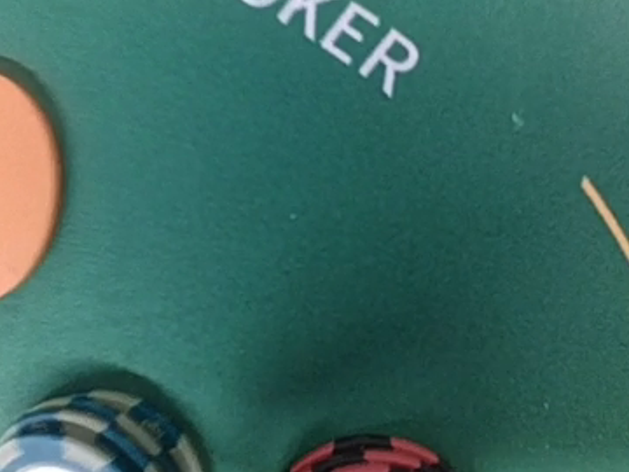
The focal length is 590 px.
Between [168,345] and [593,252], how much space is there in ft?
0.270

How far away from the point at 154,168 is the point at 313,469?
0.063m

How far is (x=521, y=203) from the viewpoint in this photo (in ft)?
0.340

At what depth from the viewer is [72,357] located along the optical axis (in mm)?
111

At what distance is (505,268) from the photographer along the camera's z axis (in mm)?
105

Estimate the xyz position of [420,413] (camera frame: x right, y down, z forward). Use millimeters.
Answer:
(20, 34, 107)

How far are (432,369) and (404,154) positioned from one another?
4.0 cm

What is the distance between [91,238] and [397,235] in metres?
0.058

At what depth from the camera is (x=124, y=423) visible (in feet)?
0.343

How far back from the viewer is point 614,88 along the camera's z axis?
0.101 m

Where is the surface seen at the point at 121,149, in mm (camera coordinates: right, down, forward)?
(-37, -16, 108)

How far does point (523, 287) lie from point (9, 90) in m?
0.107

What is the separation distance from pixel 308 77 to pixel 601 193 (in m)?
0.059

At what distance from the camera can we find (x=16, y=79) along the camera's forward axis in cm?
10.8

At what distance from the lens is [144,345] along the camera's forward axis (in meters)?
0.110

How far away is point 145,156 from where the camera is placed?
107mm

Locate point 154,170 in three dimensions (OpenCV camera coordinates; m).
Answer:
(-0.030, -0.012, 0.107)

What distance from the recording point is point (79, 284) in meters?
0.110
